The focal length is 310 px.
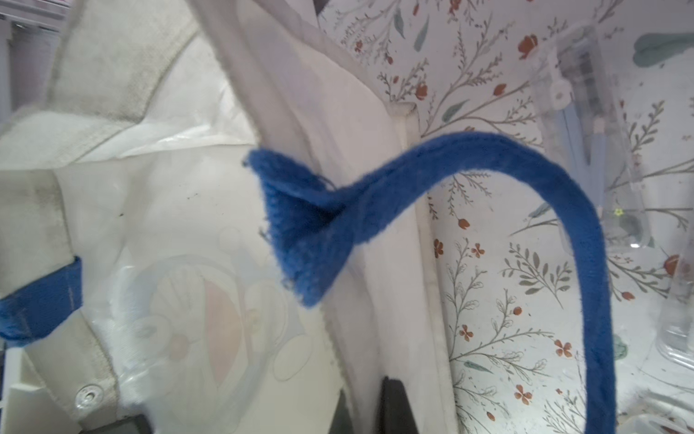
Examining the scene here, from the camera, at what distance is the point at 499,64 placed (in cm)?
25.0

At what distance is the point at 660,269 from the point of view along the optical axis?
0.559 feet

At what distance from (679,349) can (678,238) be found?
62 millimetres

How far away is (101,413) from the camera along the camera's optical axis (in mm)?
214

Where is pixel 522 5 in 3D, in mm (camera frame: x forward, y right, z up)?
(234, 138, 154)

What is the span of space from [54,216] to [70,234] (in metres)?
0.01

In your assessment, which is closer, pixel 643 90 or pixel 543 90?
pixel 643 90

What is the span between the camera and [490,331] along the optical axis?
10.38 inches

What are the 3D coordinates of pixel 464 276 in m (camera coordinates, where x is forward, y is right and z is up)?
(0.285, 0.113, -0.053)

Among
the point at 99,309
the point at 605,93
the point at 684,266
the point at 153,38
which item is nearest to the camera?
the point at 153,38

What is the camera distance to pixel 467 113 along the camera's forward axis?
0.28 meters

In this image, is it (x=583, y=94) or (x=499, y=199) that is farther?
(x=499, y=199)

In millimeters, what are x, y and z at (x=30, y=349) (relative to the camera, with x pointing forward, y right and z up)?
(212, -199, -79)

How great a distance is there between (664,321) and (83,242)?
37.9 centimetres

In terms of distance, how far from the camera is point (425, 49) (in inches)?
12.40

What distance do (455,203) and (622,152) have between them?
0.429ft

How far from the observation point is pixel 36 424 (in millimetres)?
216

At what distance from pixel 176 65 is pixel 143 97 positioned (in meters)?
0.02

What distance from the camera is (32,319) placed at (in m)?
0.21

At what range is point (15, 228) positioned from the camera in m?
0.21

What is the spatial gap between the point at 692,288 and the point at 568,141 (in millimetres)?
110

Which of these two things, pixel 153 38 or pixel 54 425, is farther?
pixel 54 425

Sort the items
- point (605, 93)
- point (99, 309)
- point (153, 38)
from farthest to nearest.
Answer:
point (99, 309)
point (605, 93)
point (153, 38)
